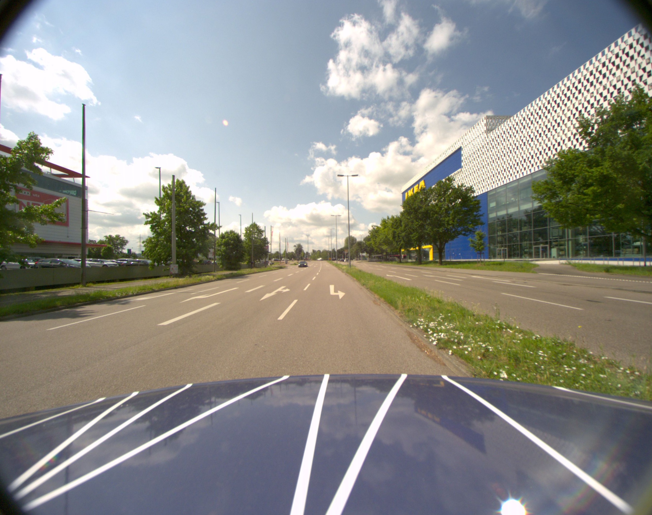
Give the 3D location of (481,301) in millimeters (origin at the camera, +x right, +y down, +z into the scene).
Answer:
(5616, 1496, 8343)

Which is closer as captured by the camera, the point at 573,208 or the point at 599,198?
the point at 599,198

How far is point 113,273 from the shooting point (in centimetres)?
2243

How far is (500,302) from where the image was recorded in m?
8.21

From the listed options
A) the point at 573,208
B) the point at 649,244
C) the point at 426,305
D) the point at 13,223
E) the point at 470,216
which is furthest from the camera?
the point at 470,216

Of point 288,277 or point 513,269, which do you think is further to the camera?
point 513,269

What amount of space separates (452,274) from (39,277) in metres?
34.5

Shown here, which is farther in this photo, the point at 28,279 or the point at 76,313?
the point at 28,279

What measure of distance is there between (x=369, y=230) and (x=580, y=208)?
55859 mm

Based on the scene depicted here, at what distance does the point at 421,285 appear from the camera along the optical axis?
13246mm

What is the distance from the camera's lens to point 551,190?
20872 millimetres

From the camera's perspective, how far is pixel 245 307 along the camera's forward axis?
27.9 ft

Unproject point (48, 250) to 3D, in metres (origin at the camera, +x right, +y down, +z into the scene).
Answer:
(-74.40, -2.63, 61.21)

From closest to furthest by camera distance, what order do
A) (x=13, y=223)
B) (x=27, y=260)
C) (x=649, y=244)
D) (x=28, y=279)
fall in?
1. (x=13, y=223)
2. (x=27, y=260)
3. (x=28, y=279)
4. (x=649, y=244)

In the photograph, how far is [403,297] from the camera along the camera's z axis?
27.0 ft

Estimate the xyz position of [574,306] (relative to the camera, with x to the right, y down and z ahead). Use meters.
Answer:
(8.20, 1.53, 7.61)

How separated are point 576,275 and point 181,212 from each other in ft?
118

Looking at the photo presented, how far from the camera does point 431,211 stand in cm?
3620

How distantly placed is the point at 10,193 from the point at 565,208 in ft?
130

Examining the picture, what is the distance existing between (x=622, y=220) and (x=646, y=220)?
1491 millimetres

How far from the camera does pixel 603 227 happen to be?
19.5m

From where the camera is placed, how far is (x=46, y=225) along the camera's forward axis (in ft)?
38.2

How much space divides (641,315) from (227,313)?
12257 millimetres
